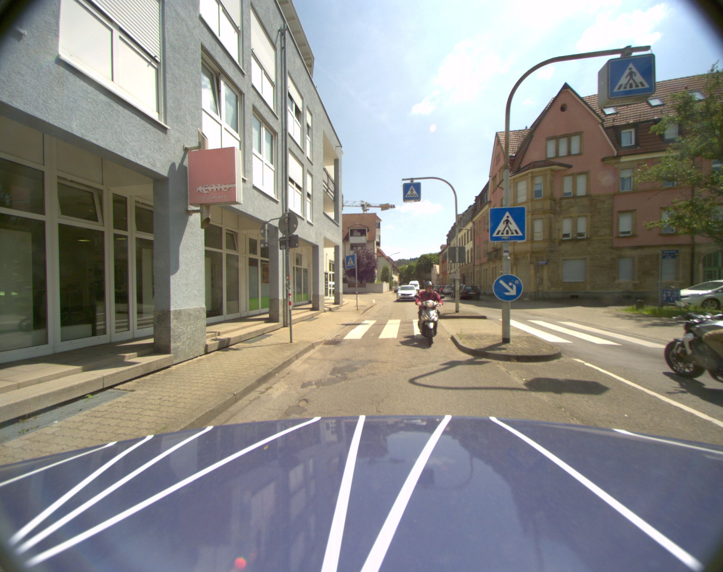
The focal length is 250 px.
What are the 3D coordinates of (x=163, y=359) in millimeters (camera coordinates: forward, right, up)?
(4459, -3496, -1229)

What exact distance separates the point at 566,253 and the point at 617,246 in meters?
3.23

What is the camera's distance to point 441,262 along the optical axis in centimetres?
7488

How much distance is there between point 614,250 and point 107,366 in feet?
92.6

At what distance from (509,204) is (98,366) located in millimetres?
8091

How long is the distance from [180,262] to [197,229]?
74 centimetres

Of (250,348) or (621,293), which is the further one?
(621,293)

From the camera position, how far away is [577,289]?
2020 cm

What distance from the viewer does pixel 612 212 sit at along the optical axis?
19.4 meters

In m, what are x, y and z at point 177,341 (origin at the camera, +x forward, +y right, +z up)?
(4.69, -3.43, -0.98)

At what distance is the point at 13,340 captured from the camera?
408 centimetres

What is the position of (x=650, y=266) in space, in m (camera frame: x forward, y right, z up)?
(18.79, 21.31, 1.62)

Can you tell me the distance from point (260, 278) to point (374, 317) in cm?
496

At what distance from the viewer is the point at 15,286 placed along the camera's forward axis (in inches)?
162

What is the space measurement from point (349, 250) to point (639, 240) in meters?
36.7

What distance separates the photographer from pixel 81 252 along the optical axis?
10014mm

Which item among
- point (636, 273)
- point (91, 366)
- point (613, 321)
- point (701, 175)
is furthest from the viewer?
point (636, 273)

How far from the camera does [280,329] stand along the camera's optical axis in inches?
335

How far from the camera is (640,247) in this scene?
1894 centimetres

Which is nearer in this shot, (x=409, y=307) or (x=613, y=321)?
(x=613, y=321)

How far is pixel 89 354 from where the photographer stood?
15.3ft

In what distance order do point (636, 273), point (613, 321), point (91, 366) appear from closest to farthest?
point (91, 366) < point (613, 321) < point (636, 273)

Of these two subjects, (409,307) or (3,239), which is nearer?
(3,239)
